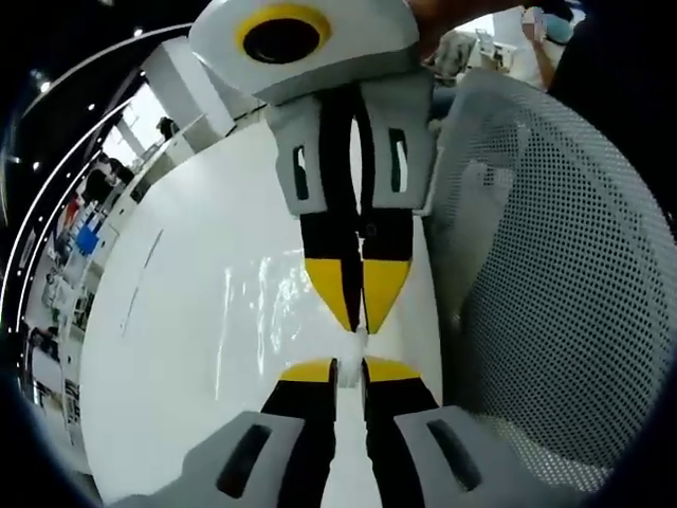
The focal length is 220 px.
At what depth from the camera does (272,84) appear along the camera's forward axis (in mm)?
72

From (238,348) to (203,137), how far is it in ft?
14.816

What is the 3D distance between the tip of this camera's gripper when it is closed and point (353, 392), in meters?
0.071

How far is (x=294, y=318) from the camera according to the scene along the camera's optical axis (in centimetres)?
21.2

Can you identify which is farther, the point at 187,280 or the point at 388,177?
the point at 187,280

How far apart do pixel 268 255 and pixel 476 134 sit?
0.847ft

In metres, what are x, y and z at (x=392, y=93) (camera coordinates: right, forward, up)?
(0.020, 0.075, 0.068)

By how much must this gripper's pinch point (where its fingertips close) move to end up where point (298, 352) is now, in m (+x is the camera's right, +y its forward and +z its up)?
(-0.040, 0.067, -0.039)

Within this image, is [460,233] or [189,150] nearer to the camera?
[460,233]

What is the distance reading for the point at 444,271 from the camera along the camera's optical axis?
193 millimetres

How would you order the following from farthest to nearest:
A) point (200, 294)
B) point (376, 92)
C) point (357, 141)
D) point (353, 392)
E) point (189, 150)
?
point (189, 150), point (357, 141), point (200, 294), point (353, 392), point (376, 92)

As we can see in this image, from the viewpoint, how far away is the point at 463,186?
6.44 inches

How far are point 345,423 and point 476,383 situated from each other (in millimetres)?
107

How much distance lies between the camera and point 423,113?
0.075 m

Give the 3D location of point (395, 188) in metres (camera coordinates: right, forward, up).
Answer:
(0.022, 0.092, 0.029)

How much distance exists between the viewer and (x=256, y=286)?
9.72 inches

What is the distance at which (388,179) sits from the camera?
91 millimetres

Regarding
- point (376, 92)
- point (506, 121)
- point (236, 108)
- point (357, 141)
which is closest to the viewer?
point (376, 92)

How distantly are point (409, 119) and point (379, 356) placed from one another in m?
0.169

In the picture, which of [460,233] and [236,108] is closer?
[460,233]

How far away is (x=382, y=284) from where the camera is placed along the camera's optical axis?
4.16 inches

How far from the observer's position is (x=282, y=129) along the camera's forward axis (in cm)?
10.1

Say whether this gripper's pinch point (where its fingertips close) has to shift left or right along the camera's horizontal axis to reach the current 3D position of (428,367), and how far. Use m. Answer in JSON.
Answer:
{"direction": "right", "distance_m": 0.070}

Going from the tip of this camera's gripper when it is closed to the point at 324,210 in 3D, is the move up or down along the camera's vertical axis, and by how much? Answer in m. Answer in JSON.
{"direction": "up", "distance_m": 0.072}

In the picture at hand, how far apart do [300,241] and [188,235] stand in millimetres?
275

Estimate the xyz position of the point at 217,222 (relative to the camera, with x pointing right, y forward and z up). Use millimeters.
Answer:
(-228, 352, 58)

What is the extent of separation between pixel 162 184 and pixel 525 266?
3.802ft
